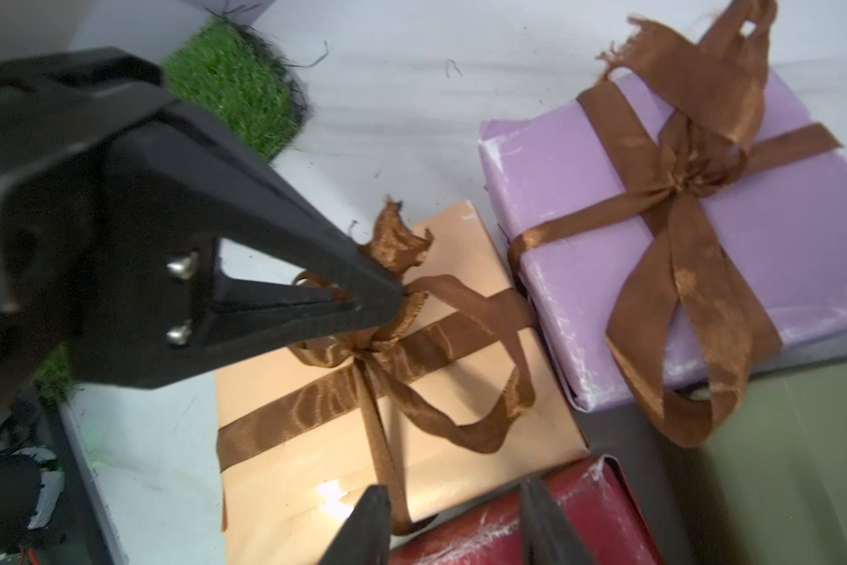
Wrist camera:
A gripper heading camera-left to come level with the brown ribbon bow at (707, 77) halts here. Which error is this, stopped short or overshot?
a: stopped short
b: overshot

b

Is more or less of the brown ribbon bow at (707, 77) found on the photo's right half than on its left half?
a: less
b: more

b

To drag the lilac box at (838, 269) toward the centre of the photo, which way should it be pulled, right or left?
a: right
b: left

b

